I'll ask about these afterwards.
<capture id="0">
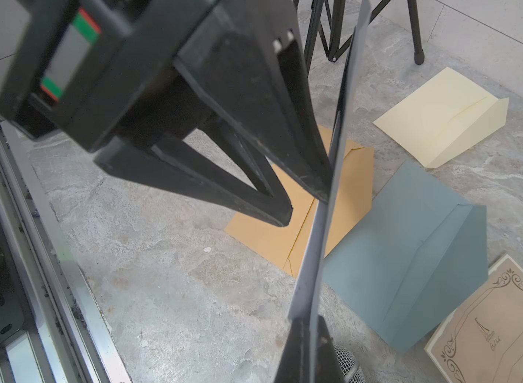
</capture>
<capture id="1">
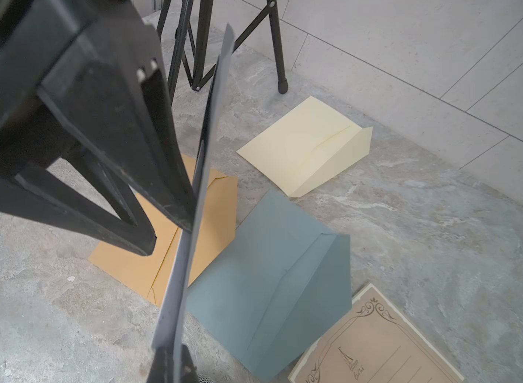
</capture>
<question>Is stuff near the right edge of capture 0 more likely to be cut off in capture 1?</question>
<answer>no</answer>
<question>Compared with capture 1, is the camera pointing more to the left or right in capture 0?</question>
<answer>left</answer>
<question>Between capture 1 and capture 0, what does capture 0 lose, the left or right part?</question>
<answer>right</answer>
